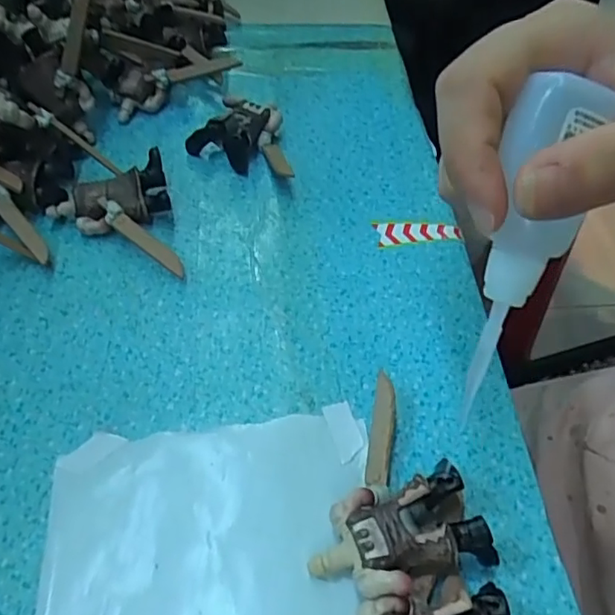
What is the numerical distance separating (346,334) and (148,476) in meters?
0.103

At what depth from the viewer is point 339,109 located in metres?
0.359

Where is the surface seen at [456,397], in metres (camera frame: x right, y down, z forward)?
(0.063, 0.038, 0.246)

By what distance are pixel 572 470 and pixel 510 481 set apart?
171 mm

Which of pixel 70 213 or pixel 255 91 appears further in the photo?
pixel 255 91

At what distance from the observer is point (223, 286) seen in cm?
27.5

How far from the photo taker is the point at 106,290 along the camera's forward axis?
0.271 meters

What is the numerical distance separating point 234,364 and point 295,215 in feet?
0.308

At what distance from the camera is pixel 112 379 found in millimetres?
244

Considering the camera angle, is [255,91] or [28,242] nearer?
[28,242]

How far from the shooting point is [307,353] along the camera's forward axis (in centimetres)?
25.6

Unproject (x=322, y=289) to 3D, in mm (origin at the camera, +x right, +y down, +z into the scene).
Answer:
(7, -9, 276)

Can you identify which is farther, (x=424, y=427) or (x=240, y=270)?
(x=240, y=270)

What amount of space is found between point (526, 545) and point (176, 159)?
0.257m

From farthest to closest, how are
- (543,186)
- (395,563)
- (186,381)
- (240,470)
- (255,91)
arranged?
1. (255,91)
2. (186,381)
3. (240,470)
4. (395,563)
5. (543,186)

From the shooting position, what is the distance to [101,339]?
0.837 feet

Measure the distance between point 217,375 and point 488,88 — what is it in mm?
154

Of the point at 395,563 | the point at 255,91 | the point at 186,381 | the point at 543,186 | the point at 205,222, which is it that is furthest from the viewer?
the point at 255,91

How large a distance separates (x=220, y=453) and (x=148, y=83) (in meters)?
0.230

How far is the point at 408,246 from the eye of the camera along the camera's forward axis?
294 millimetres

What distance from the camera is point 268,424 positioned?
0.766 ft

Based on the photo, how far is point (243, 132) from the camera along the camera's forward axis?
315 millimetres

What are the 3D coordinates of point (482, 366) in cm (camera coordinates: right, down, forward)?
(5.7, 1.9, 18.8)
